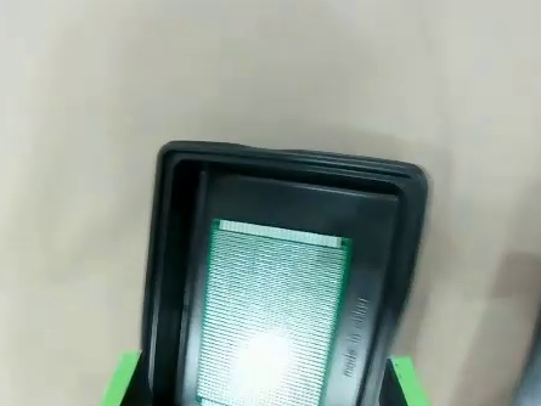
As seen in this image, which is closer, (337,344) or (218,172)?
(337,344)

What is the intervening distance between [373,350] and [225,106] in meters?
0.16

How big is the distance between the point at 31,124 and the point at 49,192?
0.207 ft

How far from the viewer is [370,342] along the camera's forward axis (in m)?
0.21

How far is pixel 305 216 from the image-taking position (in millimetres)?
230

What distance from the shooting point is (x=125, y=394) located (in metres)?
0.11

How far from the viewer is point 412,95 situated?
21.1cm

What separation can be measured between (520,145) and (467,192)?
38 millimetres

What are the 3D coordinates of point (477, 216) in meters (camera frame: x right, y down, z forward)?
(0.102, 0.005, 0.200)

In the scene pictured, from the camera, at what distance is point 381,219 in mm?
214

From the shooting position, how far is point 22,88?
320mm

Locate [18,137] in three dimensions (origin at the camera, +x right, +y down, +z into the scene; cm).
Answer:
(-20.9, -5.9, 32.0)

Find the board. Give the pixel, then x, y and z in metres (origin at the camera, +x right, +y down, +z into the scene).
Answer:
(271, 323), at (0.001, 0.068, 0.238)

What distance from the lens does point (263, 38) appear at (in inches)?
9.50

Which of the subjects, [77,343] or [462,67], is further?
[77,343]

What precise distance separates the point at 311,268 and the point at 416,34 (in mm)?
137

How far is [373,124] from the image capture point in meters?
0.22

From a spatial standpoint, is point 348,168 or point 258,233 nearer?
point 348,168
